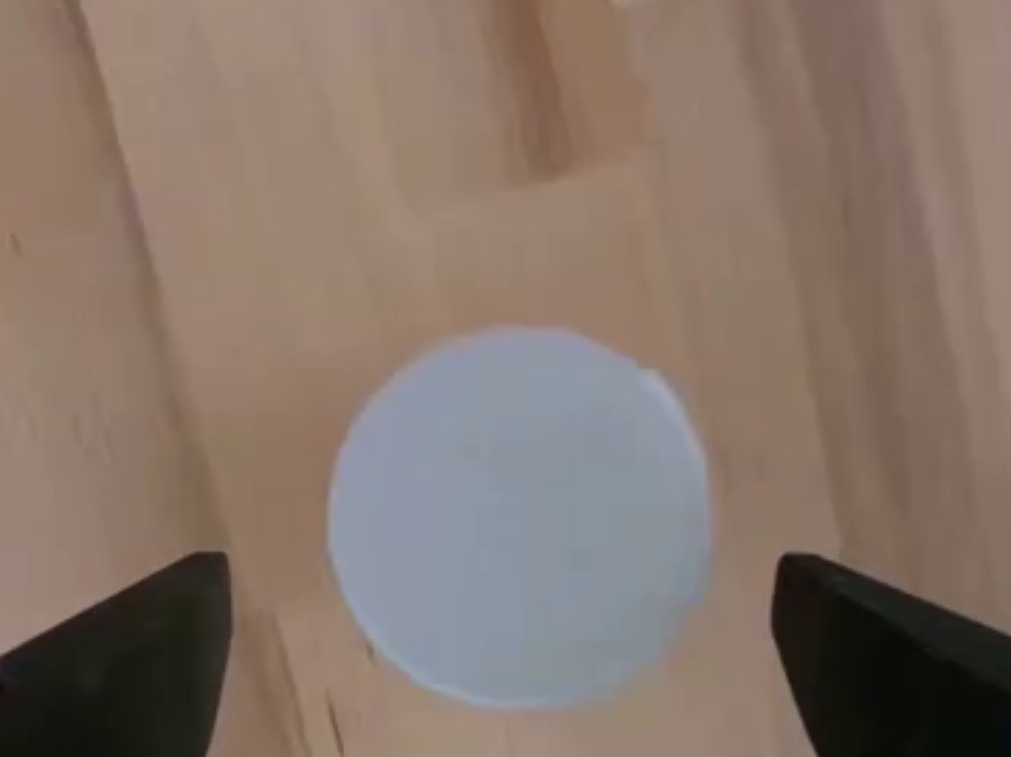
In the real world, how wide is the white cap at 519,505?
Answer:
1.7 in
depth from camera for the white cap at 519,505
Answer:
4.1 in
